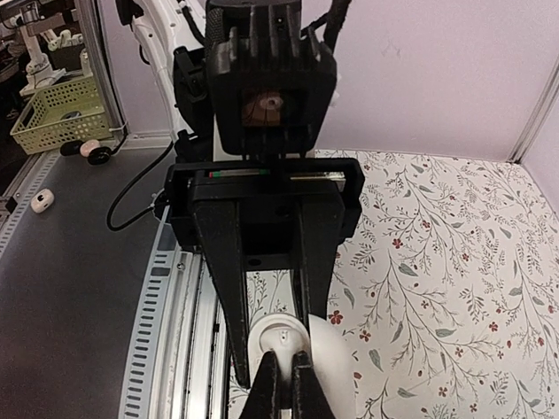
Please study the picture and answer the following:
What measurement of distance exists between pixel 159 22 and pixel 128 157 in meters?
0.38

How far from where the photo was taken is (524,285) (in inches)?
15.34

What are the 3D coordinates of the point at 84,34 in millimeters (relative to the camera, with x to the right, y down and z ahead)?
(-366, -326, 419)

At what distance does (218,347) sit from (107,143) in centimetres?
52.0

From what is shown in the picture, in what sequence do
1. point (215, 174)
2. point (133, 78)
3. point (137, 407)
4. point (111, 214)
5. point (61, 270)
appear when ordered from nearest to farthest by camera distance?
point (215, 174), point (137, 407), point (61, 270), point (111, 214), point (133, 78)

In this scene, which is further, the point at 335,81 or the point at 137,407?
the point at 137,407

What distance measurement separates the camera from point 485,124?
0.61 metres

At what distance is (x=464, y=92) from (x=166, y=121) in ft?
2.18

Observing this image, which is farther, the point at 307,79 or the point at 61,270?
the point at 61,270

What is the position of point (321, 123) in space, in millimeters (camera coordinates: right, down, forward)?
(13, -28, 95)

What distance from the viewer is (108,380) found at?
297mm

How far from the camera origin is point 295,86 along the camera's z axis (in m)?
0.08

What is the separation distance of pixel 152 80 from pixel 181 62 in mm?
369

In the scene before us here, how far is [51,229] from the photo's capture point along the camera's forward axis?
44.6cm

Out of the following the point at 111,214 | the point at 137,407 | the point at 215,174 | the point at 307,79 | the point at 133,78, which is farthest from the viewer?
the point at 133,78

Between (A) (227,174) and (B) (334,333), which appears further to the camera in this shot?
(A) (227,174)

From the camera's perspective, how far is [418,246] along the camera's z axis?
44.6 centimetres

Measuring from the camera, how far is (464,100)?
566mm

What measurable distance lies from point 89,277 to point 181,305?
0.16 m

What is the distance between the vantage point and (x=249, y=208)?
0.446 feet

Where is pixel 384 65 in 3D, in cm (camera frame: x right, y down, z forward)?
(20.5, -28.2, 52.4)

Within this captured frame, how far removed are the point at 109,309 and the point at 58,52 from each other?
1.00m

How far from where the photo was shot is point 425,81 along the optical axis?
54.2 cm
